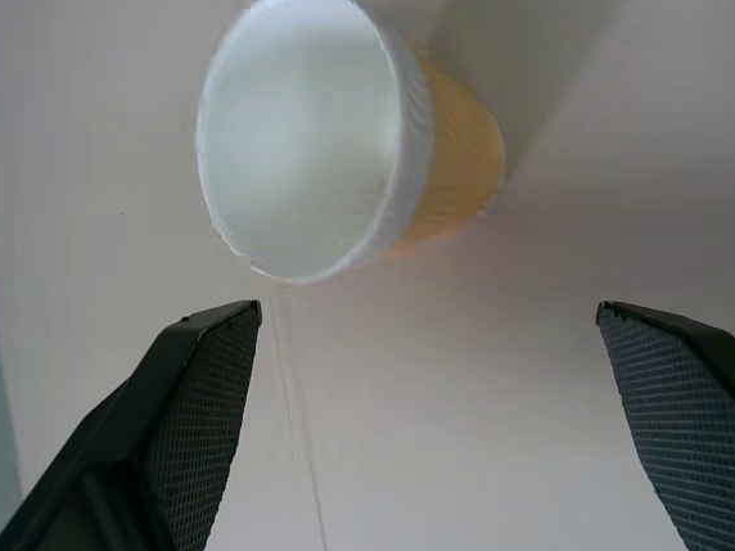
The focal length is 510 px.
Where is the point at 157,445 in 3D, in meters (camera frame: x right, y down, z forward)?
(-0.025, 0.021, 0.061)

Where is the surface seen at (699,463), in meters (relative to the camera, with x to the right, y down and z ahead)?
(0.048, 0.027, 0.071)

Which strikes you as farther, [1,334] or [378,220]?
[1,334]

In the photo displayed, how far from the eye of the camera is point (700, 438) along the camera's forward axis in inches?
2.80

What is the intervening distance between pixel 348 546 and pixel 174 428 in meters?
0.240

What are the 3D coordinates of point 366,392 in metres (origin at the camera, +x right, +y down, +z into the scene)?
(0.000, 0.056, 0.244)

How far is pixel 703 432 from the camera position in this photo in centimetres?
7.0

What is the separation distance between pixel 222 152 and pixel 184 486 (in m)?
0.105

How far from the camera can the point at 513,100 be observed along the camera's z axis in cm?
18.6

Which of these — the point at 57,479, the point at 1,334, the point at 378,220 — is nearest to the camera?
the point at 57,479

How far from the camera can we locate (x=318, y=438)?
26.7 centimetres

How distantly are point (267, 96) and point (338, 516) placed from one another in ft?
0.714

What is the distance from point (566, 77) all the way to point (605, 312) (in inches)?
4.22

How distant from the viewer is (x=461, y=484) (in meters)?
0.223

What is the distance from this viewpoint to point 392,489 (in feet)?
0.806

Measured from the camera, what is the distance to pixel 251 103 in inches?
5.90

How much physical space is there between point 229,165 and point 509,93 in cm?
10.6

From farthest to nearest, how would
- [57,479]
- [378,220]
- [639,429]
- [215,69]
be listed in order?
[215,69]
[378,220]
[639,429]
[57,479]

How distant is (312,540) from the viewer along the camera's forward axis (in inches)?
11.16

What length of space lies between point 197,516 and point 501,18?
0.612 feet

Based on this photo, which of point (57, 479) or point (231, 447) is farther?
point (231, 447)

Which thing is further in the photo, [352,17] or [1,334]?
[1,334]

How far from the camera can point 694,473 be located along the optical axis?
2.85 inches
